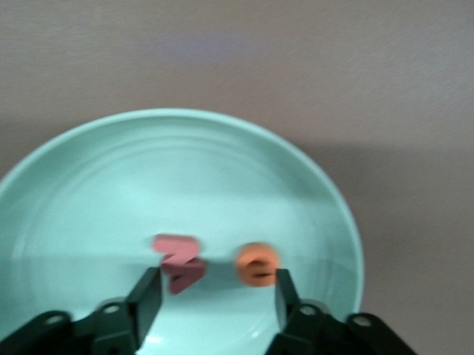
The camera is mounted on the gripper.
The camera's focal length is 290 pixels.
Operator: Which side would I find the green plate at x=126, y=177 on relative to my fingers, left or right?
Robot: Left
Operator: Camera distance of the green plate?
Robot: 14.8 cm
Operator: What vertical jog, in the tool frame, puts the fingertips in line with the green plate?
Robot: Up by 6.2 cm
